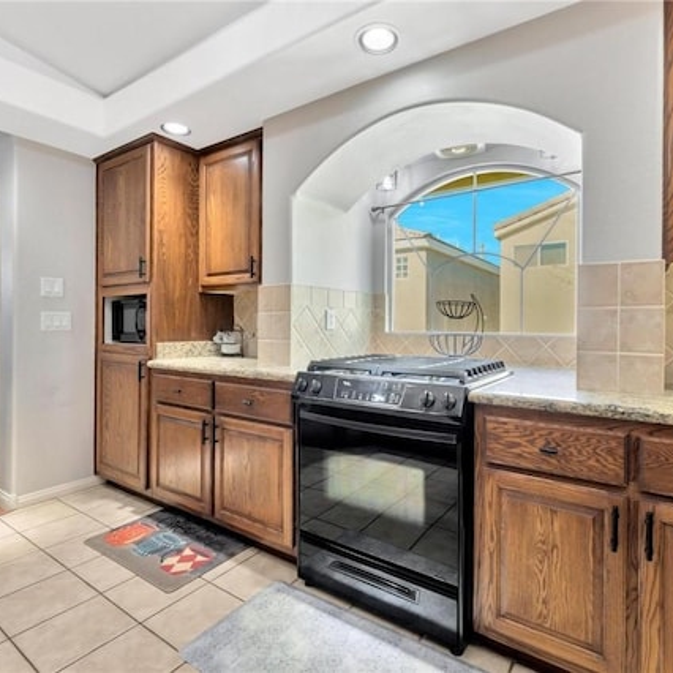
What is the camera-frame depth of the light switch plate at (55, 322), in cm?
288.1
